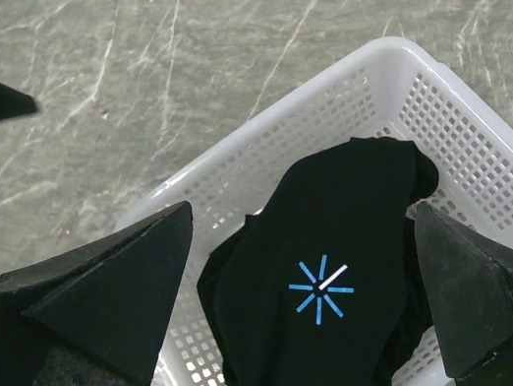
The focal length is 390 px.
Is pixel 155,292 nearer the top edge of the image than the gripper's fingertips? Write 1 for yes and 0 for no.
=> 0
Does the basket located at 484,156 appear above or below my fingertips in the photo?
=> above
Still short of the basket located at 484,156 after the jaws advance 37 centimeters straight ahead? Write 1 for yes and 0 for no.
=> 0
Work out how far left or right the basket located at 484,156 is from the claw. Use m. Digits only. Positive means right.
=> +0.160
